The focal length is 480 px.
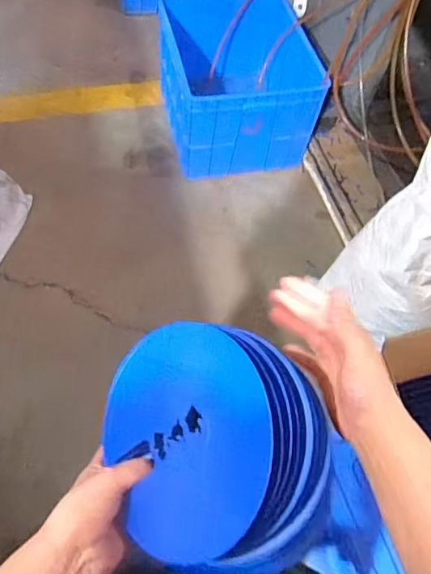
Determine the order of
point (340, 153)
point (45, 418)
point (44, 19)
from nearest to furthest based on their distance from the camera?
1. point (45, 418)
2. point (340, 153)
3. point (44, 19)

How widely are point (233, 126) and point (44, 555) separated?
145.3 cm

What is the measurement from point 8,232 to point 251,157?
888mm

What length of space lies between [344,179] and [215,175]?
52.4 cm

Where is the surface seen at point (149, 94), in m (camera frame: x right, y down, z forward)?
(-0.290, -0.842, 2.033)

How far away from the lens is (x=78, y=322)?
1436 mm

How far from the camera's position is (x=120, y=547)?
399 millimetres

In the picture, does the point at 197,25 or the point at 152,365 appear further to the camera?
the point at 197,25

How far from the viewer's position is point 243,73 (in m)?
2.01

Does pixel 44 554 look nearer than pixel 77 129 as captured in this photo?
Yes

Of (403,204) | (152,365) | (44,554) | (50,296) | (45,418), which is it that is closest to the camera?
(44,554)

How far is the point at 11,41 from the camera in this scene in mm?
2047

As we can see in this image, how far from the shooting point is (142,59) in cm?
206.9

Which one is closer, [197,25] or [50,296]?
[50,296]

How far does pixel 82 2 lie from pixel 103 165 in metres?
1.12

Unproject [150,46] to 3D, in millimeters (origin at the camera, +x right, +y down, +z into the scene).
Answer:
(-296, -1103, 2110)

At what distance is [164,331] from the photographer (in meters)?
0.42

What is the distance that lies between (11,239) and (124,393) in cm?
132.2

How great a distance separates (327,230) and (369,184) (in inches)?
10.73

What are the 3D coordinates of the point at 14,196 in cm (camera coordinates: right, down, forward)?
(-71.3, -32.2, 164.5)

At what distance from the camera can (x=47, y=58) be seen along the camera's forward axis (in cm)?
202.8

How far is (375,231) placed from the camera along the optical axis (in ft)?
3.72

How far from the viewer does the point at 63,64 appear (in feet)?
6.64
